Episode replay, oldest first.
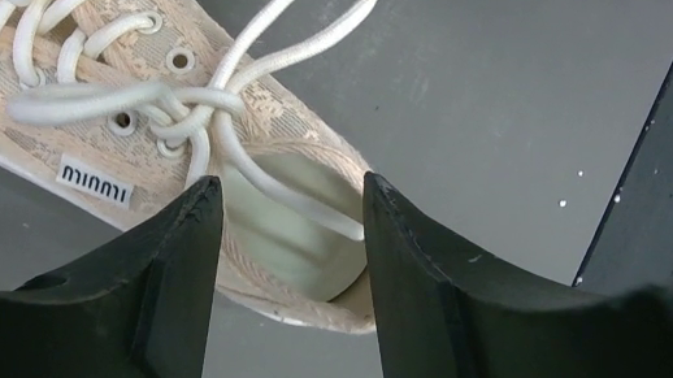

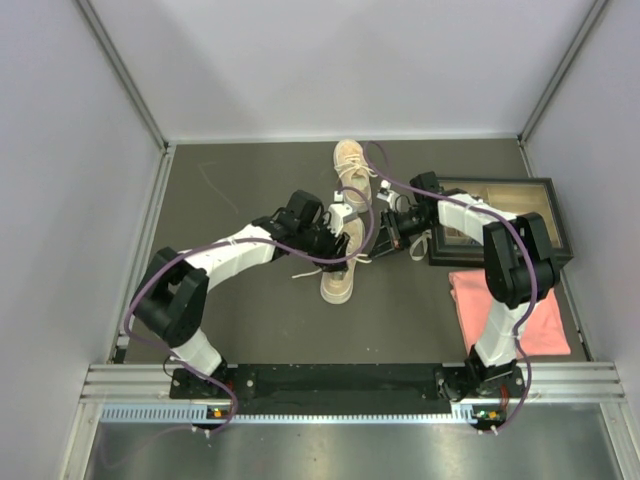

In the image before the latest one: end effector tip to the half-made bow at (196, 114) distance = 3.4 cm
